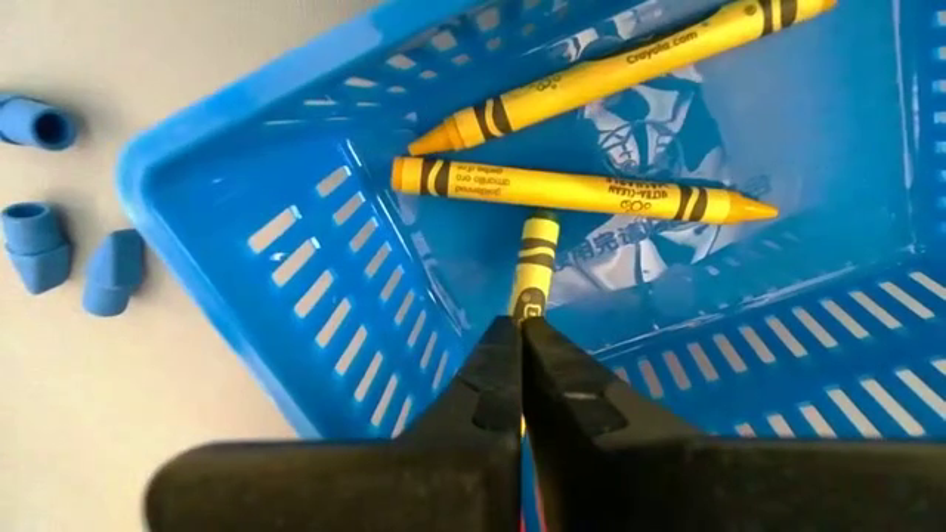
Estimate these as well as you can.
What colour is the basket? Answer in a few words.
Blue

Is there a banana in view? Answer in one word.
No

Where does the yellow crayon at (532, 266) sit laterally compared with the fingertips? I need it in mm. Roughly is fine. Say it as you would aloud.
Right four millimetres.

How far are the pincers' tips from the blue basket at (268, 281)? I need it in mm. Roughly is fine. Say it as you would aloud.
Fifty-five millimetres.

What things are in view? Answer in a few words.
Crayons, a plastic basket, small eraser caps, gripper

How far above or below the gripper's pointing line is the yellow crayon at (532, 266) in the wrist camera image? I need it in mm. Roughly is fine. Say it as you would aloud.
Up fifteen millimetres.

